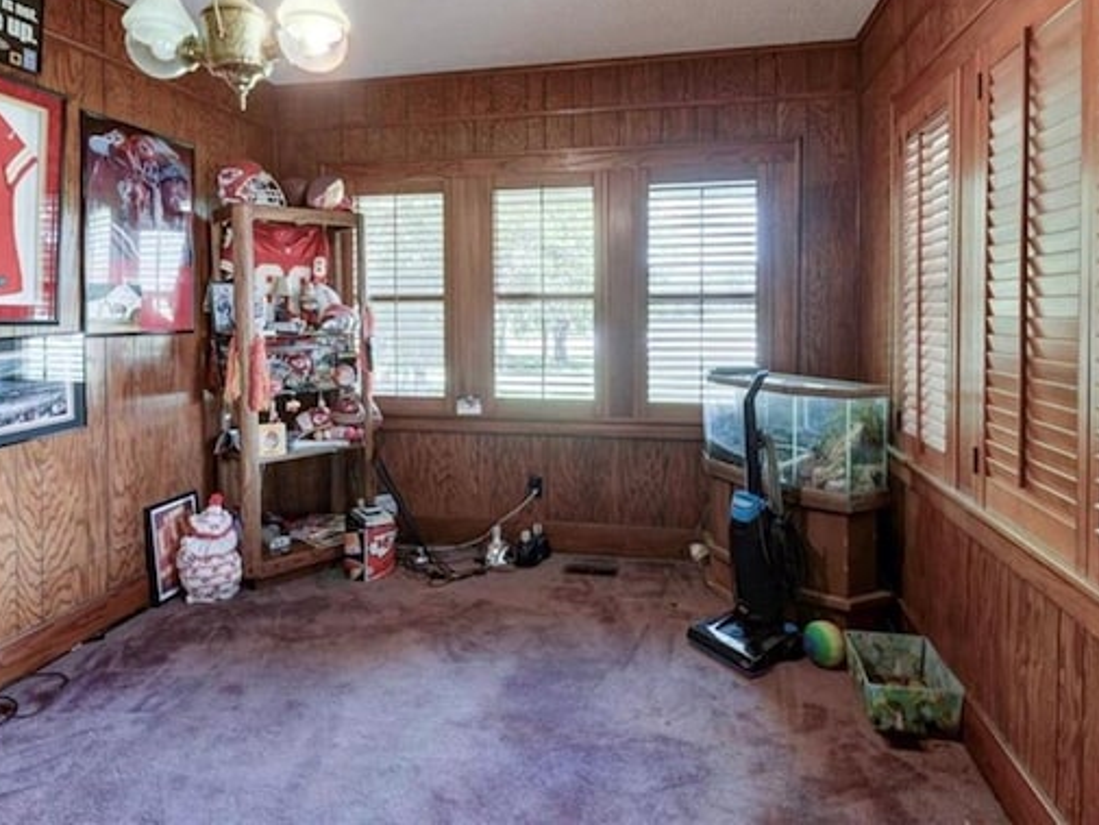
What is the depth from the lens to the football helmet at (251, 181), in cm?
377.9
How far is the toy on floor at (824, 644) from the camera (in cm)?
278.7
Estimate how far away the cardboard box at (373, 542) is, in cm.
378.7
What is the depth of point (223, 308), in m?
3.695
